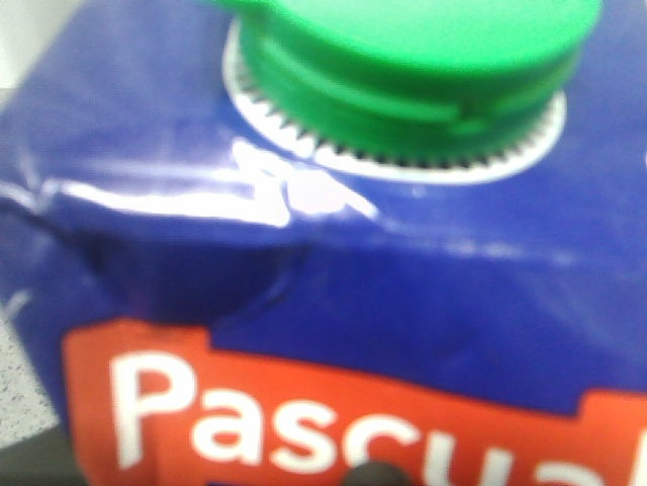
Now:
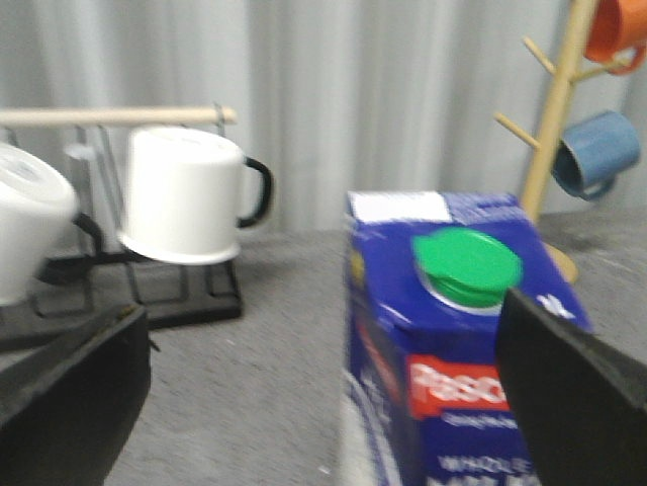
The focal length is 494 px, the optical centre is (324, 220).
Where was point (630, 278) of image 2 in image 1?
out of view
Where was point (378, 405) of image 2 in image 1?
out of view
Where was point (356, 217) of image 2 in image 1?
out of view
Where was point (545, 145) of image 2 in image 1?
out of view
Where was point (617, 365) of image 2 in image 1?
on the gripper
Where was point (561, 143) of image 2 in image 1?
out of view
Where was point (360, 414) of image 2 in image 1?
out of view
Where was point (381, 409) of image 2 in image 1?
out of view
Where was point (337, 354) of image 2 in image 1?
out of view
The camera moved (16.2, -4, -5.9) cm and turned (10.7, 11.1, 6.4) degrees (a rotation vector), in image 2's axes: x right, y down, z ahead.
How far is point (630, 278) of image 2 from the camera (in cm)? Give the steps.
Same point in image 1: out of view, so can't triangulate
Depth ≈ 56.5 cm
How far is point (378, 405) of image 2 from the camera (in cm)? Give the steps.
Same point in image 1: out of view, so can't triangulate
Depth ≈ 20.8 cm
